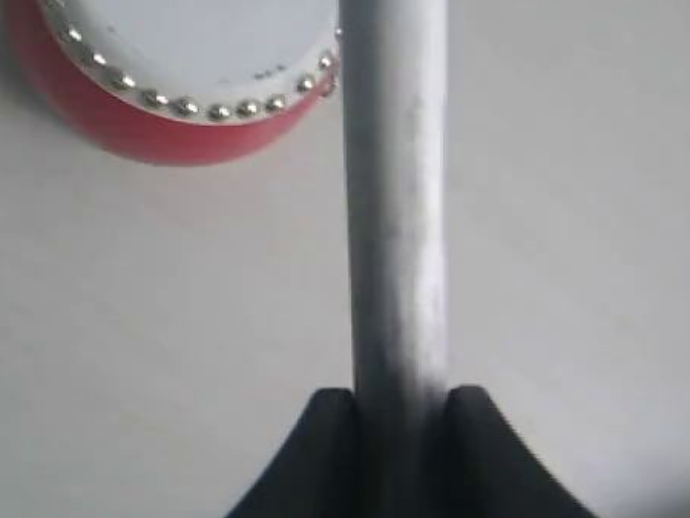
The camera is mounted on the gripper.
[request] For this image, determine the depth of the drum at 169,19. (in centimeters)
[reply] 29.3 centimeters.
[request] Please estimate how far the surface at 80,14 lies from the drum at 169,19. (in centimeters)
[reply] 3.2 centimeters.
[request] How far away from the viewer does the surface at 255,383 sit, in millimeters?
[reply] 404 millimeters.
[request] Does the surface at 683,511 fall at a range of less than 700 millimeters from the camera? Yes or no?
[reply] Yes.
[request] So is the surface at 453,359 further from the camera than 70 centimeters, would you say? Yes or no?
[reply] No.
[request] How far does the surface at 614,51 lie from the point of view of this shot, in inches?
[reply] 20.7 inches.
